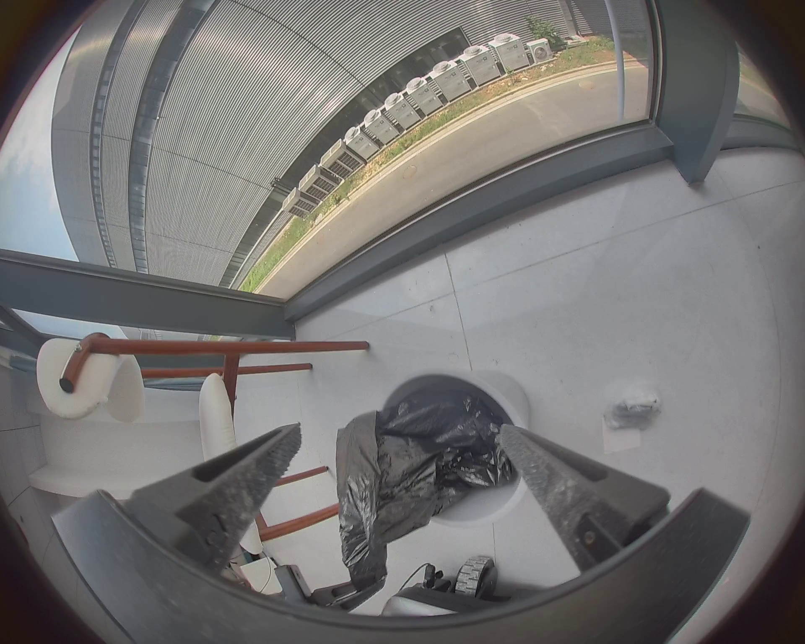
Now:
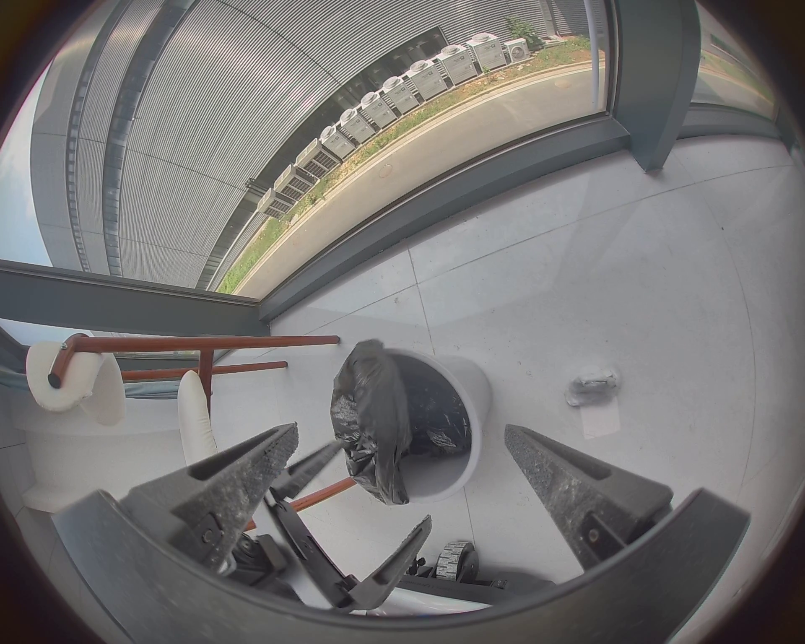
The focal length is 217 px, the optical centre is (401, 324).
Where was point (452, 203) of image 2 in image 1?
[493, 209]
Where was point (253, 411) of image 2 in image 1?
[273, 410]
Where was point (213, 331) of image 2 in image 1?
[237, 330]
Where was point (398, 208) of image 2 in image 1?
[434, 212]
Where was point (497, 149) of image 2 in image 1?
[539, 154]
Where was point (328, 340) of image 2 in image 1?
[356, 346]
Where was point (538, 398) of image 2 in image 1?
[576, 417]
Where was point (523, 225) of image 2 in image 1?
[566, 235]
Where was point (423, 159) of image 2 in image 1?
[463, 162]
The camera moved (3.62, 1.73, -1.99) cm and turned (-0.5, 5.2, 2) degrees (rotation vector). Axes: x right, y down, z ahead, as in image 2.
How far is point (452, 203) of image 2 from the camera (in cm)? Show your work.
Same point in image 1: (493, 209)
Lens distortion: too large to triangulate
Depth: about 47.1 cm
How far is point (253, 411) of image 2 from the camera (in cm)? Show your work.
Same point in image 1: (273, 410)
Lens distortion: too large to triangulate
Depth: about 102.9 cm
